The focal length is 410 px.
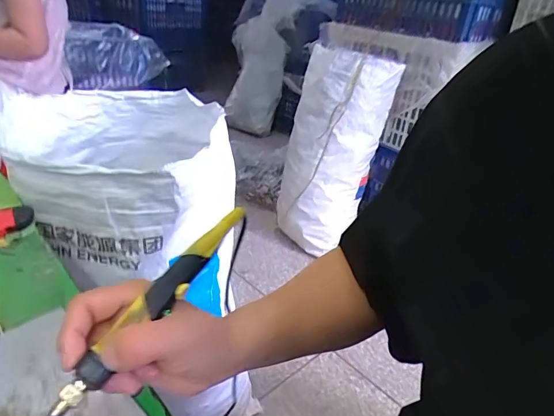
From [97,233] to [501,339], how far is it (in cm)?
46.8

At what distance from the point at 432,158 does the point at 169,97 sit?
1.998ft

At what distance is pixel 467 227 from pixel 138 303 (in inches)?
8.86

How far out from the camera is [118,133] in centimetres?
82.4

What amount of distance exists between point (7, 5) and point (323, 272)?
178.0 cm

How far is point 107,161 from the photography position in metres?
0.835

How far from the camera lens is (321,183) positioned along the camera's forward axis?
1547mm

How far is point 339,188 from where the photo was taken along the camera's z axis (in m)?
1.576

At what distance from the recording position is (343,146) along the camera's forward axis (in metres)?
1.509

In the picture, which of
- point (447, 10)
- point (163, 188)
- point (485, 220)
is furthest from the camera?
point (447, 10)

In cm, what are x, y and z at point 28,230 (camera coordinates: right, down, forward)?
(-28.7, 2.6, 47.2)

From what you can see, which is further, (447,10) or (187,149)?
(447,10)

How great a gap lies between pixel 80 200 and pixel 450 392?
458 millimetres

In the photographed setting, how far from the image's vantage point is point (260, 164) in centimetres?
195.1

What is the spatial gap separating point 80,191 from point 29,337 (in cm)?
22.0

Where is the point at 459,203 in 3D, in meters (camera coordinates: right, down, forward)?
(0.126, -0.003, 0.282)

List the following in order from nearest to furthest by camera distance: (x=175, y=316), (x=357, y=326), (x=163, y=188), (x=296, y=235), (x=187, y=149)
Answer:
(x=175, y=316), (x=357, y=326), (x=163, y=188), (x=187, y=149), (x=296, y=235)

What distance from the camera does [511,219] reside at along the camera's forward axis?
0.279m

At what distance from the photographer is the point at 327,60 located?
1.521 m

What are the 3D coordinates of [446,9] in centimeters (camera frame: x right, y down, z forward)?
(56.1, -65.6, 135.1)

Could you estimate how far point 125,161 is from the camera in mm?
845

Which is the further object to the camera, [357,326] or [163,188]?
[163,188]

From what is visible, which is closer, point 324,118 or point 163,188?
point 163,188
